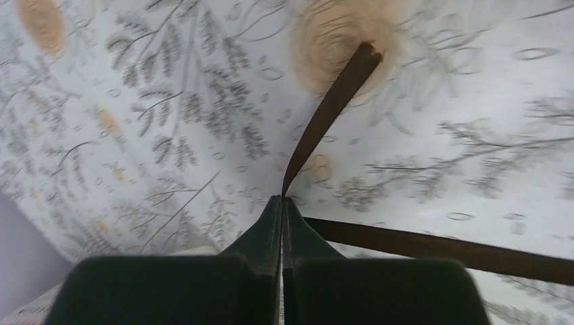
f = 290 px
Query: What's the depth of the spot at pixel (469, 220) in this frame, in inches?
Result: Approx. 4.5 in
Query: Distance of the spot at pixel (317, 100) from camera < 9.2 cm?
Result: No
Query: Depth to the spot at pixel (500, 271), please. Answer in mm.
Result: Approx. 119 mm
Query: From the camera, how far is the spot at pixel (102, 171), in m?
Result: Approx. 0.213 m
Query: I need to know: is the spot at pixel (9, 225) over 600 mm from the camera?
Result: No
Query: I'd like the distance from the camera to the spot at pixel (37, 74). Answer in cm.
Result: Approx. 19.5 cm
